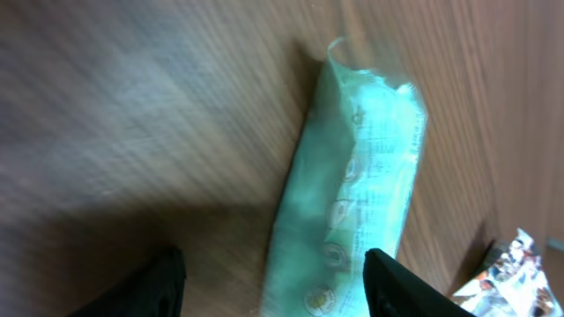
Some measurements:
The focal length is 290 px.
### Please determine whether the spot at pixel (365,84) is closer to the camera than the spot at pixel (41,214). Return JSON.
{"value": false}

### From the viewpoint of this shot, is the spot at pixel (140,275) under 1.5 in away? Return JSON.
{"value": false}

### Quick one: depth of the spot at pixel (15,158)? I need it in inches. Round it. Return JSON.
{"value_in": 3}

